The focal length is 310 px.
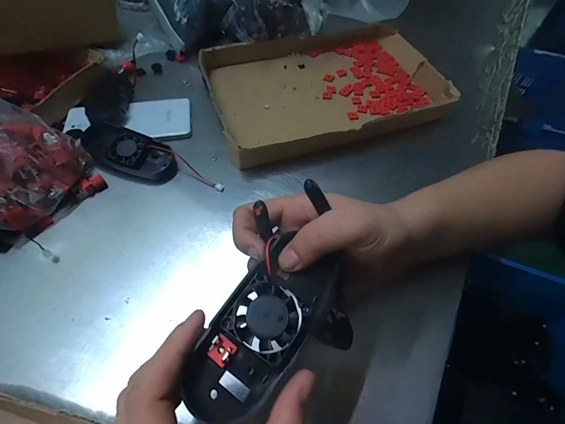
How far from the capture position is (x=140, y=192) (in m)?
0.355

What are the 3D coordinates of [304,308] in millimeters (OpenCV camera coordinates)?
(13, 56, 179)

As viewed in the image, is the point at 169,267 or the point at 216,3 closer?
the point at 169,267

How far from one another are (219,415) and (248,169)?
265mm

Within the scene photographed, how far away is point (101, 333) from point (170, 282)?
69mm

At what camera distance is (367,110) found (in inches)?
17.10

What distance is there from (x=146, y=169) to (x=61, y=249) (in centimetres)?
12.2

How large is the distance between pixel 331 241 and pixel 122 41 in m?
0.567

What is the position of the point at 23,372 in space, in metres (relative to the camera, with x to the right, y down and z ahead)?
(-0.206, 0.128, 0.244)

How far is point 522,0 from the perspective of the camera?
67.0 cm

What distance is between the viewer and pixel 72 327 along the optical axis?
27.0cm

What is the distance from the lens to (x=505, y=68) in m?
0.505

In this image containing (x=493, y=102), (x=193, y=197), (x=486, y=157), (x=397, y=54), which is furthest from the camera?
(x=397, y=54)

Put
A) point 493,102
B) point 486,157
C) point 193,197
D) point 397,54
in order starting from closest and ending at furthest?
point 193,197 < point 486,157 < point 493,102 < point 397,54

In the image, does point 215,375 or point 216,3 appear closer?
point 215,375

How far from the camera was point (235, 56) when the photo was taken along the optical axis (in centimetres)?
48.4

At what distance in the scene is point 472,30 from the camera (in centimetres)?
97.0

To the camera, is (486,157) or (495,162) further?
(486,157)

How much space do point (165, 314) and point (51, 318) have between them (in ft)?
0.334

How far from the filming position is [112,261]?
308mm

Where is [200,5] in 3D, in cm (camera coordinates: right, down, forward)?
(-13.3, -33.5, 49.7)

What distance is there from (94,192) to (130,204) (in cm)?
4.8

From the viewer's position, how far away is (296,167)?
0.376 meters
